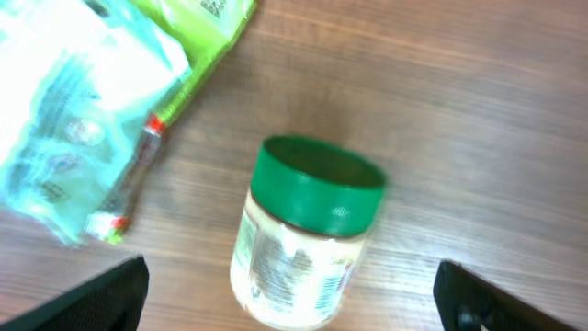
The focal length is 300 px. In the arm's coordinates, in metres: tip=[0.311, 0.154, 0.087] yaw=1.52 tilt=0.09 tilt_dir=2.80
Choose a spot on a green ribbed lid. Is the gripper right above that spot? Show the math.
Green ribbed lid: at (317, 187)
Where the gripper would land: (289, 222)
Error right in the picture ≈ 0.011 m
Error up in the picture ≈ 0.015 m
Picture right, in the arm's axes = (cos(yaw), sin(yaw)) = (cos(1.52), sin(1.52)) = (0.051, 0.999)
Picture up, in the arm's axes = (-sin(yaw), cos(yaw)) = (-0.999, 0.051)
Move = error right × picture right + error up × picture up = 0.011 × (0.051, 0.999) + 0.015 × (-0.999, 0.051) = (-0.014, 0.012) m
Target = tip + move = (0.311, 0.154) + (-0.014, 0.012) = (0.297, 0.166) m
Length of the move = √((-0.014)² + 0.012²) = 0.018 m
Lined up (within 0.02 m)? 0.018 < 0.02, so yes
